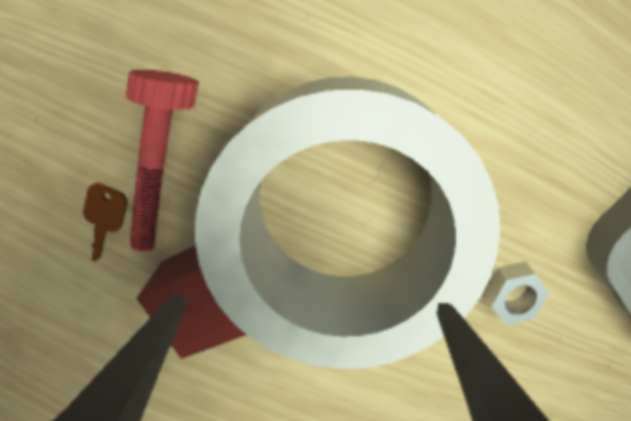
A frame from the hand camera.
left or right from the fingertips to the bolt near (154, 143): left
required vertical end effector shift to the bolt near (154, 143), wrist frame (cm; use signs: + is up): 2.8
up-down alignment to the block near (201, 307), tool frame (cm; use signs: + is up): -3.7
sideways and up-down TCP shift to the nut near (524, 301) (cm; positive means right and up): 10.4, -5.3
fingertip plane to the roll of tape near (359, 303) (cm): 6.6
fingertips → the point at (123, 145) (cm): 13.0
